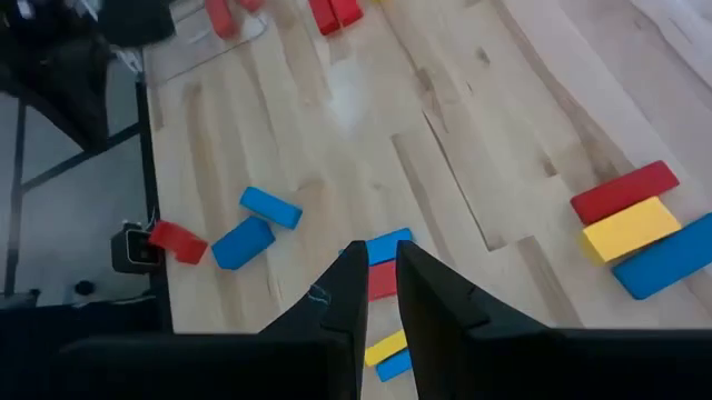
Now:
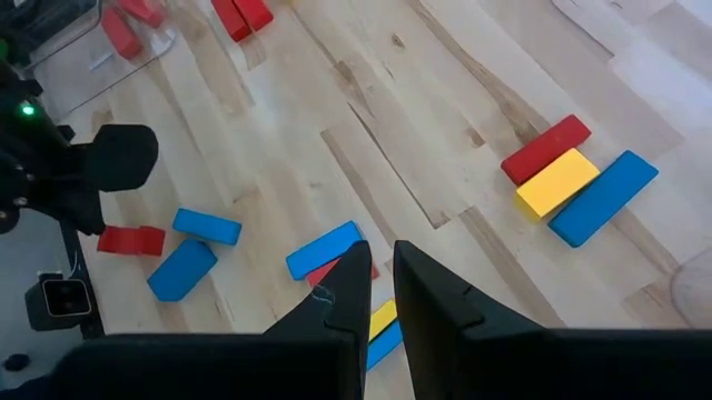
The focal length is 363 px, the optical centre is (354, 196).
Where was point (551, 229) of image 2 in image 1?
[614, 276]
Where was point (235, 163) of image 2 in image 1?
[305, 152]
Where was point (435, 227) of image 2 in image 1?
[490, 249]
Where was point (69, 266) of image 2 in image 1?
[147, 218]
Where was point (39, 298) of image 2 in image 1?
[122, 244]
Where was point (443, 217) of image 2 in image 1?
[500, 241]
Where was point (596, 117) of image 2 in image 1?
[690, 168]
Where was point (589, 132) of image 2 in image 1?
[676, 183]
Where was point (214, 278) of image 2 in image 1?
[269, 255]
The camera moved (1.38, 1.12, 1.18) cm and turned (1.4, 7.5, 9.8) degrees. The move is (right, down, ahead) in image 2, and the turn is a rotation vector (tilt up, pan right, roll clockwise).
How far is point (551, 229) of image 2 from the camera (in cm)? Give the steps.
Match in image 1: (614, 276)
Lens distortion: small
Without the rotation = (614, 276) rotated by (-1.4, -7.5, -9.8) degrees = (558, 240)
Shift in y = 240 - 229 = 11 px
Pixels from centre = 240 - 196 = 44 px
Depth = (focal length × move down - pixels from centre × move ahead) / shift = (363 × 1.12 - 44 × 1.18) / 11 = (406.56 - 51.92) / 11 = 354.64 / 11 = 32.2 cm
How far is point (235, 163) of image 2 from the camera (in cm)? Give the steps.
Match in image 1: (305, 152)
Lens distortion: small
Without the rotation = (305, 152) rotated by (-1.4, -7.5, -9.8) degrees = (250, 173)
Shift in x = 250 - 235 = 15 px
Pixels from centre = 250 - 354 = -104 px
Depth = (focal length × move right - pixels from centre × move ahead) / shift = (363 × 1.38 - (-104) × 1.18) / 15 = (500.94 - (-122.72)) / 15 = 623.66 / 15 = 41.6 cm
